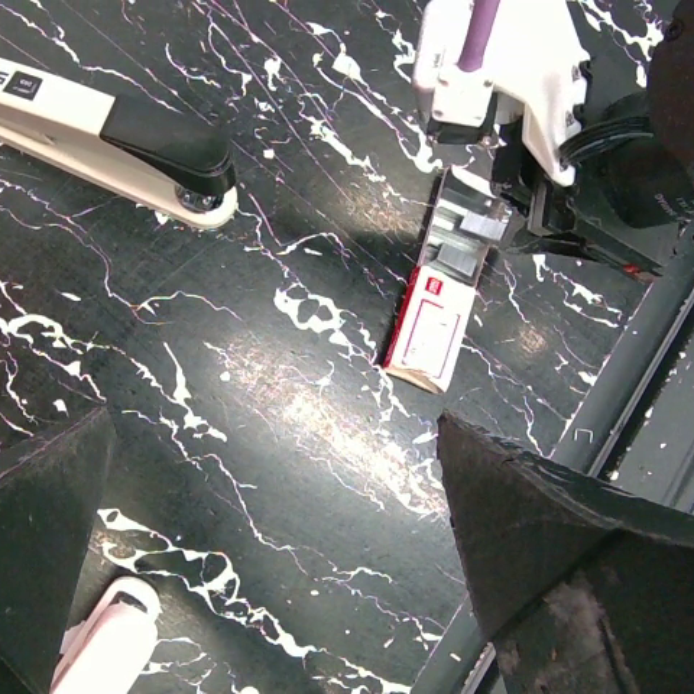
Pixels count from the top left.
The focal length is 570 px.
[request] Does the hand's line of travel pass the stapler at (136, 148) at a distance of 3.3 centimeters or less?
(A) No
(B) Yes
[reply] (A)
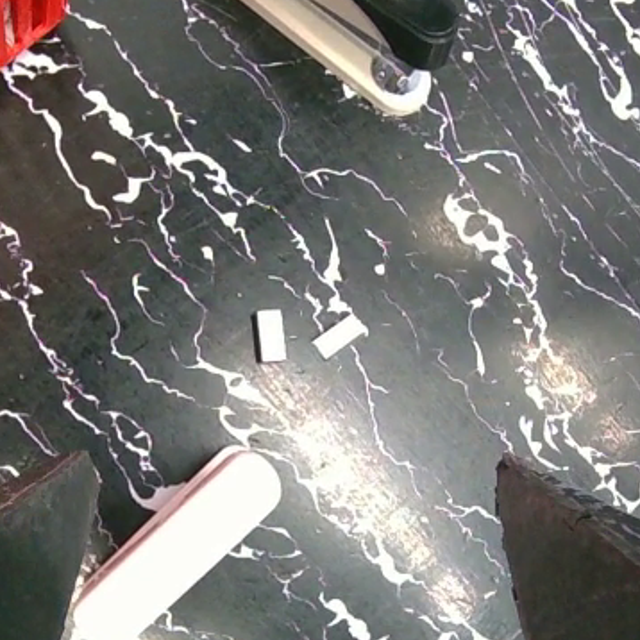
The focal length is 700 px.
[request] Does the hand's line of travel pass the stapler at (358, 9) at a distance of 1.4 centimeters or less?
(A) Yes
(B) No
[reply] (B)
